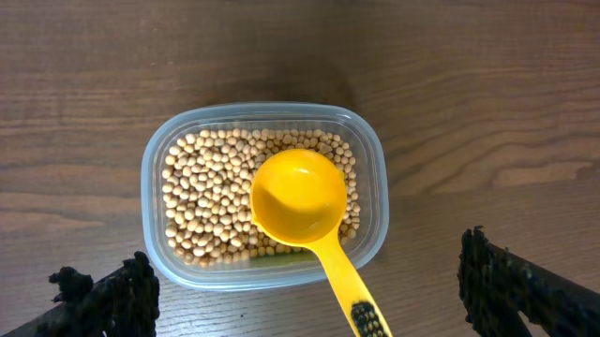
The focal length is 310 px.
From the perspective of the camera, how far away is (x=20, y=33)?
0.246 meters

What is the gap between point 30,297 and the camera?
0.234 m

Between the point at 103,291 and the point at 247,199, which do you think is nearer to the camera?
the point at 103,291

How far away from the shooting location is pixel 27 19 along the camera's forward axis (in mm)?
248

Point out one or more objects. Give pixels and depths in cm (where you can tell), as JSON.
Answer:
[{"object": "yellow scoop", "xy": [299, 196], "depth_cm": 21.1}, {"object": "clear tub", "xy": [372, 178]}]

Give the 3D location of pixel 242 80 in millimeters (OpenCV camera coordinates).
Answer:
(-49, -77, 274)

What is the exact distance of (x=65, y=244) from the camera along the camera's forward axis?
0.240m

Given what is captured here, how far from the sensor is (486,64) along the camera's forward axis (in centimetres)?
32.1

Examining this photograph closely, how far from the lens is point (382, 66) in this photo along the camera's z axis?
299mm

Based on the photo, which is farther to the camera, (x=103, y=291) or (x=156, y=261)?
(x=156, y=261)

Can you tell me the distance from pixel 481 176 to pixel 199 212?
275 mm

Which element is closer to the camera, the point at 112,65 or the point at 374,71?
the point at 112,65

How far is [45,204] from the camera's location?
0.788ft

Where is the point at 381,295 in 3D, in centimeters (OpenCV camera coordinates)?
(7.8, 11.9, 28.1)

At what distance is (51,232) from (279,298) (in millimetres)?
193

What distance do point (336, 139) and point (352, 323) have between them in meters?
0.128

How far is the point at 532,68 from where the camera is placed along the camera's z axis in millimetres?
331

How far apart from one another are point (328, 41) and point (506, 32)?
20.4 cm
